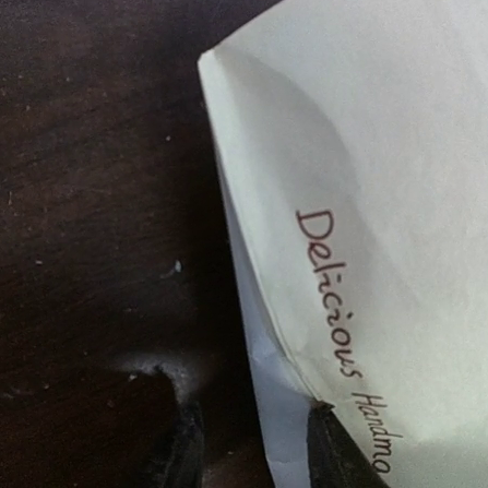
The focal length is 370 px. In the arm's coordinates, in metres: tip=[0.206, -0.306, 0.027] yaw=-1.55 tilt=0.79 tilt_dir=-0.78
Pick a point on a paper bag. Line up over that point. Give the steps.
Paper bag: pixel (401, 114)
Going straight down, the gripper lands at: (220, 403)
Gap right in the image ≈ 0.002 m
Gap up in the image ≈ 0.073 m
Image right, in the arm's axes = (cos(yaw), sin(yaw)) = (cos(-1.55), sin(-1.55)) = (0.021, -1.000)
Image up, in the arm's axes = (-sin(yaw), cos(yaw)) = (1.000, 0.021)
Move = gap right * image right + gap up * image up = 0.002 * (0.021, -1.000) + 0.073 * (1.000, 0.021) = (0.073, 0.000) m
Goal = tip + move = (0.206, -0.306) + (0.073, 0.000) = (0.279, -0.306) m
Length of the move = sqrt(0.073^2 + 0.000^2) = 0.073 m
Lined up already (within 0.02 m)? 0.073 >= 0.02, so no
